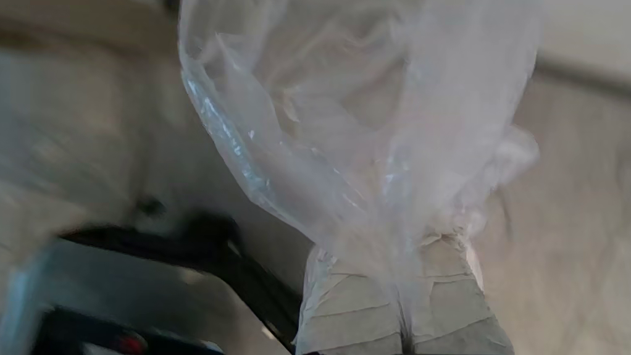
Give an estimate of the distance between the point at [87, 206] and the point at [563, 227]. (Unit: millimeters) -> They're about 865 millimeters apart.
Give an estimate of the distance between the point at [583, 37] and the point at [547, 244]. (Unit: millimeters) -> They're about 310 millimeters apart.
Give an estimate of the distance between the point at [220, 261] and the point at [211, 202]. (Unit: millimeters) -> They're about 257 millimeters apart.
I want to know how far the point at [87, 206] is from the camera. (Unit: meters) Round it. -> Looks like 0.82 meters.
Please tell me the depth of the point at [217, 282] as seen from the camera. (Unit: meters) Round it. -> Looks like 0.48 meters.
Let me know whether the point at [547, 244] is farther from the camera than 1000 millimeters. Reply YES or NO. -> NO
